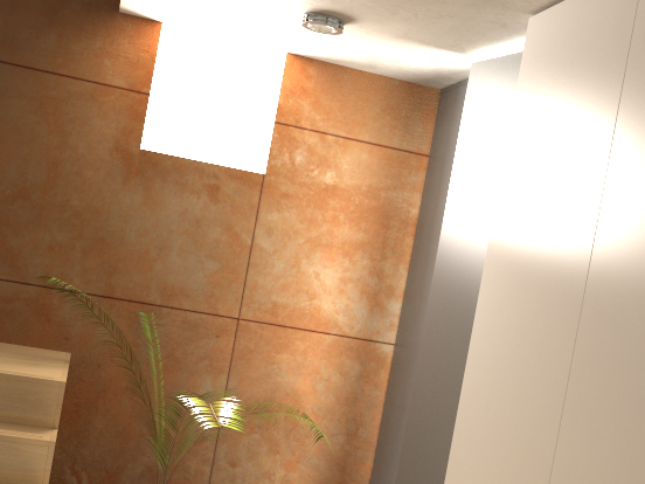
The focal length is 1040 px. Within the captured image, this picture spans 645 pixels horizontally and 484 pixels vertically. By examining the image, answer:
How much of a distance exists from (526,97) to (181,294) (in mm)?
2135

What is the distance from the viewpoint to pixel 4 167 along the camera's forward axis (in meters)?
4.84

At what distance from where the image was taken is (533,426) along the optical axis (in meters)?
3.01

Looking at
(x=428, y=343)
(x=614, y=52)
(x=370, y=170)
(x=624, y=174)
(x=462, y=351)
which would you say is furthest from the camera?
(x=370, y=170)

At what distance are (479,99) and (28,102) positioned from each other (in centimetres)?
206

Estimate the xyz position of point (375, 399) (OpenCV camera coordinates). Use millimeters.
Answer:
(270, 798, 5217)

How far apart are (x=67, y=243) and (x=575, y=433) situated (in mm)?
2891

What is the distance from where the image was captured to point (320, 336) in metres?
5.15

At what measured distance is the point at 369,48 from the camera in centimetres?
469

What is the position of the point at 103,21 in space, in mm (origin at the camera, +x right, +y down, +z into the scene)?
(-1007, -1012, 4930)

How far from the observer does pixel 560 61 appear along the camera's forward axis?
3.33 m

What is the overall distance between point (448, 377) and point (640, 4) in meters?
1.80

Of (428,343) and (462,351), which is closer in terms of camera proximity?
(462,351)

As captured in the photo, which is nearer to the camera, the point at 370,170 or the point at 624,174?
the point at 624,174

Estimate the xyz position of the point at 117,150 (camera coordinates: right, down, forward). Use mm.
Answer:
(-955, -425, 4946)

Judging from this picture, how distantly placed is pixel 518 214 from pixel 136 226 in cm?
216

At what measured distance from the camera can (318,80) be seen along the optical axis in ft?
16.9

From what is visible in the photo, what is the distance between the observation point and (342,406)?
518cm

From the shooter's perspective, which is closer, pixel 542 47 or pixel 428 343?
pixel 542 47

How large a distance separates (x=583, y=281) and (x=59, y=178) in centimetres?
282

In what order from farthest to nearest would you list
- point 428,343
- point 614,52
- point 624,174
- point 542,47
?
point 428,343, point 542,47, point 614,52, point 624,174

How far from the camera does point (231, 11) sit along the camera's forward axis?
4.50m

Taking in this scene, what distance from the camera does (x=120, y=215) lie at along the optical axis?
195 inches
